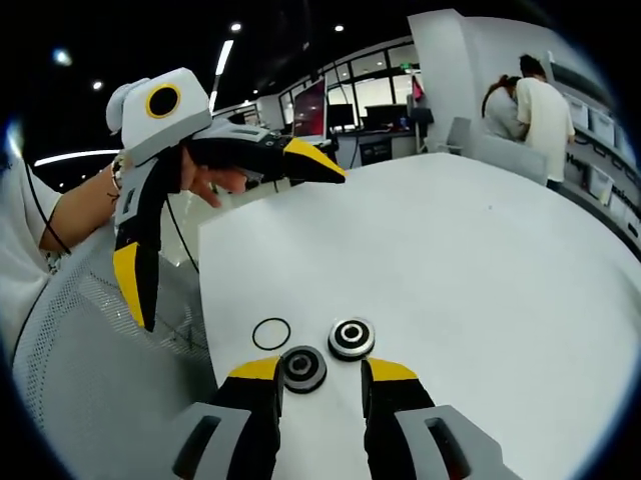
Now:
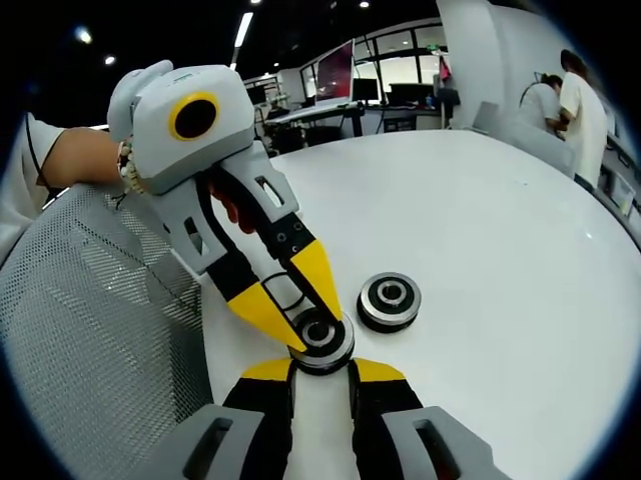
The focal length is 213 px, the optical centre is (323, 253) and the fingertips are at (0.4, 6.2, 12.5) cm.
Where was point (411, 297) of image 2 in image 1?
[366, 335]
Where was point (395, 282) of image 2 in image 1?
[354, 325]
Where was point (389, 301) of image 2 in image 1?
[349, 339]
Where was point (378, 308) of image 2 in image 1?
[342, 345]
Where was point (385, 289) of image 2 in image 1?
[346, 330]
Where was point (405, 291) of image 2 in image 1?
[361, 331]
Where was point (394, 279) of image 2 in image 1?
[353, 322]
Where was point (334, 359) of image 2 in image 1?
[311, 383]
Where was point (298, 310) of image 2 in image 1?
[285, 348]
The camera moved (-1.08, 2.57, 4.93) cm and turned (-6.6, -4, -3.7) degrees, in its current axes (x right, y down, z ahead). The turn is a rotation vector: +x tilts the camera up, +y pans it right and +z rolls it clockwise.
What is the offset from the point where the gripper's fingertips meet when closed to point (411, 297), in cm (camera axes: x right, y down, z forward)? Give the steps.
In image 1: (366, 335)
Lens distortion: small
Corrected for the turn = (366, 335) rotated by (6.6, 4, 3.7) degrees = (375, 312)
Shift in x = 375 - 411 = -36 px
Pixels from centre = 375 - 323 = 52 px
Depth = (focal length · move right - pixels from centre · move ahead) / shift = (213 · (-1.08) - 52 · 4.93) / (-36) = (-230.04 - 256.36) / (-36) = -486.4 / (-36) = 13.5 cm
Right of the camera ≈ 6.0 cm
Down from the camera ≈ 3.0 cm
From the fingertips = (right, down, depth) - fingertips = (6.0, 3.0, 13.5) - (0.4, 6.2, 12.5) = (5.6, -3.2, 1.0) cm
Between the fingers? no
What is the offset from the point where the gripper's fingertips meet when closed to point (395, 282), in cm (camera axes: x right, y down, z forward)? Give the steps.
In image 1: (354, 325)
Lens distortion: small
Corrected for the turn = (354, 325) rotated by (6.6, 4, 3.7) degrees = (364, 302)
Shift in x = 364 - 395 = -31 px
Pixels from centre = 364 - 323 = 41 px
Depth = (focal length · move right - pixels from centre · move ahead) / shift = (213 · (-1.08) - 41 · 4.93) / (-31) = (-230.04 - 202.13) / (-31) = -432.17 / (-31) = 13.9 cm
Right of the camera ≈ 4.9 cm
Down from the camera ≈ 2.0 cm
From the fingertips = (right, down, depth) - fingertips = (4.9, 2.0, 13.9) - (0.4, 6.2, 12.5) = (4.5, -4.2, 1.4) cm
Between the fingers? no
